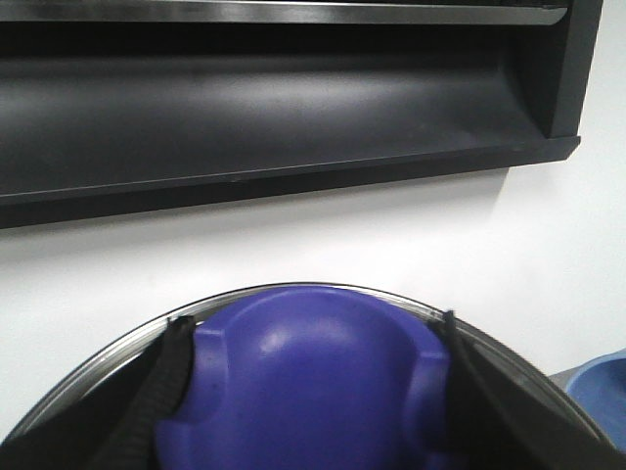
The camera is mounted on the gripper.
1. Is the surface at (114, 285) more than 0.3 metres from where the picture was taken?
yep
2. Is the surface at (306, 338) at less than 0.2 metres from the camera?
yep
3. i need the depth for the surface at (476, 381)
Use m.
0.078
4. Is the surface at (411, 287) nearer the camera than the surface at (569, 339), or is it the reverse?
surface at (411, 287)
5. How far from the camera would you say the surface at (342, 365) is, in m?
0.099
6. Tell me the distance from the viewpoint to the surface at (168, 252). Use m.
0.399
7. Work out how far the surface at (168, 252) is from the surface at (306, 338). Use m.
0.321
